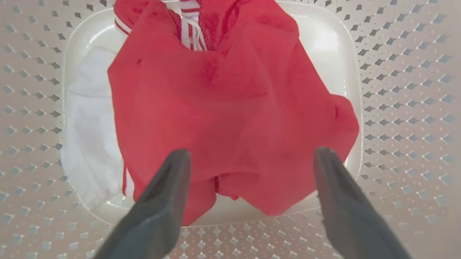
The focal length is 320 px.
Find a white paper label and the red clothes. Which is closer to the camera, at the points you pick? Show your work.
White paper label: at (86, 129), depth ~ 27.9 cm
Red clothes: at (228, 102), depth ~ 18.9 cm
Compare the depths: 18.9 < 27.9
Closer to the camera: red clothes
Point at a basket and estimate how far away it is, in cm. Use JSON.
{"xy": [405, 43], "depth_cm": 23.8}
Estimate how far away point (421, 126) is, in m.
0.232
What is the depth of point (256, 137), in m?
0.192
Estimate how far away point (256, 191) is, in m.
0.204
